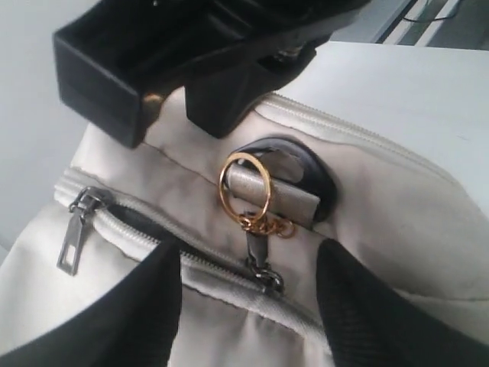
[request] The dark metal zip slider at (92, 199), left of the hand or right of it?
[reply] left
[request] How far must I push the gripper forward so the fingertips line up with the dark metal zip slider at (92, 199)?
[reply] approx. 0.030 m
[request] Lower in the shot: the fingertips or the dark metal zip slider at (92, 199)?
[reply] the fingertips
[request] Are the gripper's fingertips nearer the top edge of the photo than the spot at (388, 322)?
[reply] yes
